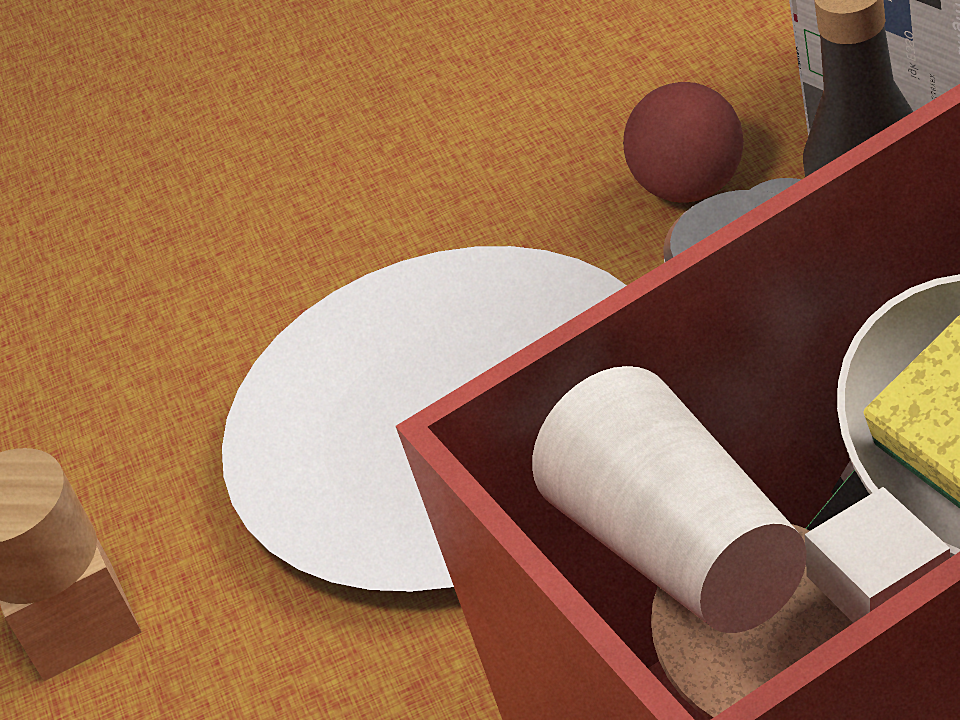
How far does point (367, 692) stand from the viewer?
100.7 centimetres

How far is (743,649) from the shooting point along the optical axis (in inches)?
31.44

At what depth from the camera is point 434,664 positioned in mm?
1010

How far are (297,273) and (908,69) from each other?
0.376m

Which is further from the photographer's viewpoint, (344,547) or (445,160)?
(445,160)

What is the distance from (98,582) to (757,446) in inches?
13.19

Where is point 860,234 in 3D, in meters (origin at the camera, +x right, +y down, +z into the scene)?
(0.162, -0.053, 0.889)

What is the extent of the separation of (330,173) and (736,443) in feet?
1.482

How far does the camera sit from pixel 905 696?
28.72 inches

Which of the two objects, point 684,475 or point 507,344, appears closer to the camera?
point 684,475

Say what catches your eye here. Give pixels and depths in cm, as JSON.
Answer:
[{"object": "block", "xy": [871, 553], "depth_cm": 77.8}]

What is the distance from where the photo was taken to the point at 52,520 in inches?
39.30

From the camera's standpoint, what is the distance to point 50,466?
101.7 centimetres

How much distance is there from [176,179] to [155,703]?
409mm

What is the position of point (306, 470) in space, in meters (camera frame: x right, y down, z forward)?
(-0.092, 0.059, 1.109)

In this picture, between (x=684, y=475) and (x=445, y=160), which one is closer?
(x=684, y=475)

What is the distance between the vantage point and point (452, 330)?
3.821 ft

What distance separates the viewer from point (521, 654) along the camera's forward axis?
0.837 m
